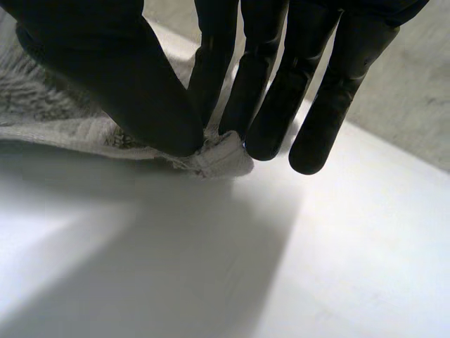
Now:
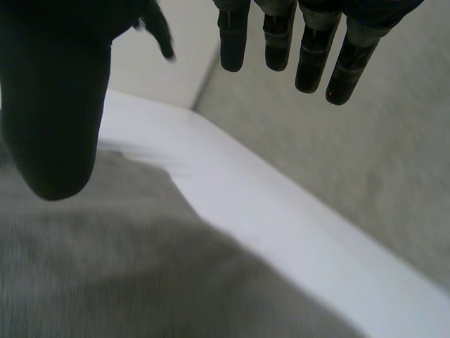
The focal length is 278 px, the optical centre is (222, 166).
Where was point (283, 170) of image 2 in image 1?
[178, 31]
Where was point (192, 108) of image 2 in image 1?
out of view
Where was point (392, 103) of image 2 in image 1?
out of view
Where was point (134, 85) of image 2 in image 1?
out of view
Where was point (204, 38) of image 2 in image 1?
out of view
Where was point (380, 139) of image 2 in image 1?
out of view
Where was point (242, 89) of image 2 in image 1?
out of view
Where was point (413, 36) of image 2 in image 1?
out of view
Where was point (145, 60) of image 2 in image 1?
out of view
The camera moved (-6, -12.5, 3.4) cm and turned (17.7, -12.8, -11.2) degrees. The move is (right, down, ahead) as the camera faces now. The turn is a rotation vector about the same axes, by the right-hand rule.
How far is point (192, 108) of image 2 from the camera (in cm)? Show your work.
In image 1: out of view, so can't triangulate
Depth by eye ≈ 94.5 cm
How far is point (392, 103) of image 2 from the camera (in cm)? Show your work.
In image 1: out of view, so can't triangulate
Depth by eye ≈ 58.5 cm
